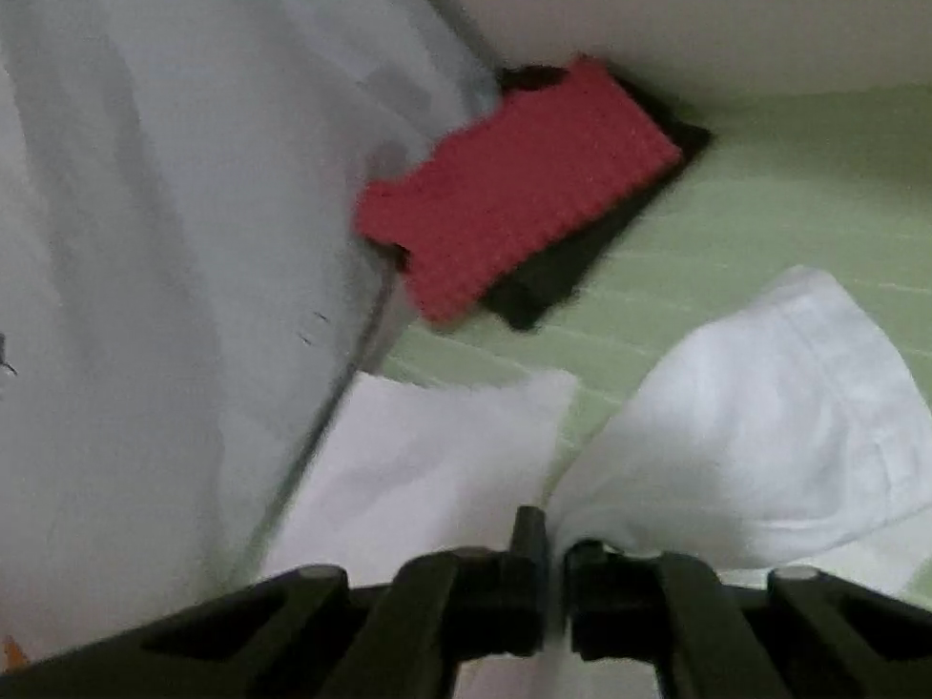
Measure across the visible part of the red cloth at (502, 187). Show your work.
Real size ≈ 23.7 cm
Opposite edges: (408, 254), (630, 98)
Size in pixels = √((630 − 408)² + (254 − 98)²) = 271 px
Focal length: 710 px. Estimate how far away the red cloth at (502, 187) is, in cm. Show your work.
Distance = focal length × real size / size in pixels = 710 × 23.7 / 271 = 62.1 cm
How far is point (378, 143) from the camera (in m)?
0.68
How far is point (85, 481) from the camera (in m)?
0.54
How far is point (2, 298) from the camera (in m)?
0.46
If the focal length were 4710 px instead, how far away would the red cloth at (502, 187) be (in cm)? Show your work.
Distance = focal length × real size / size in pixels = 4710 × 23.7 / 271 = 411.9 cm
